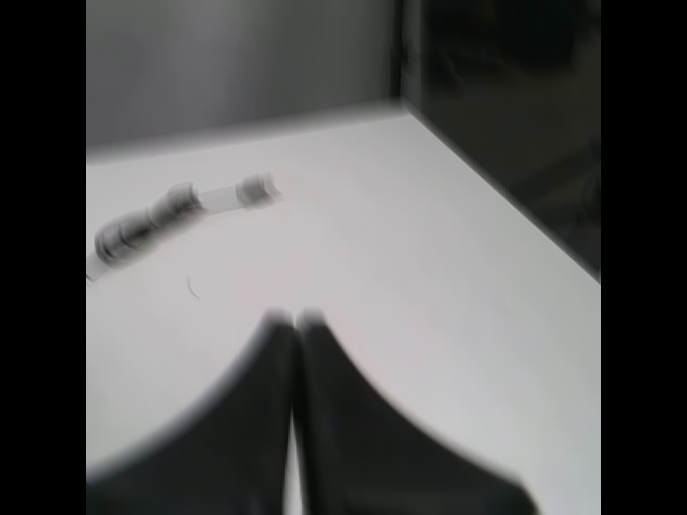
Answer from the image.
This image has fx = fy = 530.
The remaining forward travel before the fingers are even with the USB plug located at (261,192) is 0.403 meters.
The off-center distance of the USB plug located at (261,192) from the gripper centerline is 0.025 meters to the left.
